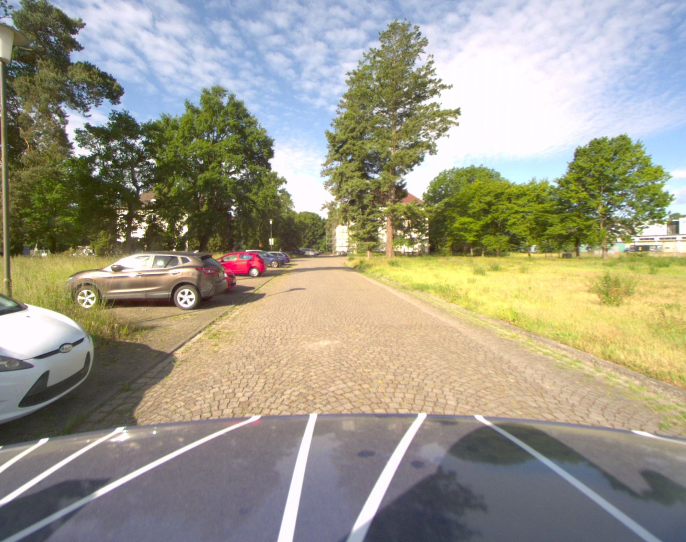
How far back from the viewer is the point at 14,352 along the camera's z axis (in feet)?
9.27

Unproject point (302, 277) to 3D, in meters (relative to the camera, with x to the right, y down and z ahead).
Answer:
(-2.55, 0.36, 19.02)

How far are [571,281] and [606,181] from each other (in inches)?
898

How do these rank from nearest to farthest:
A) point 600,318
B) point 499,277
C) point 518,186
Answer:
point 600,318, point 499,277, point 518,186

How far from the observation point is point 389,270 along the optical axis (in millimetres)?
20899

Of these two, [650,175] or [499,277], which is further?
[650,175]

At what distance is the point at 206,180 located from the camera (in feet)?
141

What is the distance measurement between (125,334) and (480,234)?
164ft

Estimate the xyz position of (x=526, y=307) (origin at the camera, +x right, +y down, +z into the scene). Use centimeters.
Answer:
(469, 92, 895)

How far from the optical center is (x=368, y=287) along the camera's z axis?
45.6 ft

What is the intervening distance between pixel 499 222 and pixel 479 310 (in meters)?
44.3

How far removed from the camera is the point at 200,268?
847 cm

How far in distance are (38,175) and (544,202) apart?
170 feet

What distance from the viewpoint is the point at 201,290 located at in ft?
27.5

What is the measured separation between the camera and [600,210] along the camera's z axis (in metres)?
30.6

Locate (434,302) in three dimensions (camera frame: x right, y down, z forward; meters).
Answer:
(2.77, 0.96, 10.43)

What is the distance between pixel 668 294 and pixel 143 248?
5019 centimetres

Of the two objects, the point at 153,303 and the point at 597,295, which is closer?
the point at 153,303

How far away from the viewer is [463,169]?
2602 inches

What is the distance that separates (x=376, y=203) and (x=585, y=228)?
918 inches

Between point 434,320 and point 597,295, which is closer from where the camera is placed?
point 434,320

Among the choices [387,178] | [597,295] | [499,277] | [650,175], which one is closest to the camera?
[597,295]

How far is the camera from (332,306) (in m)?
9.21
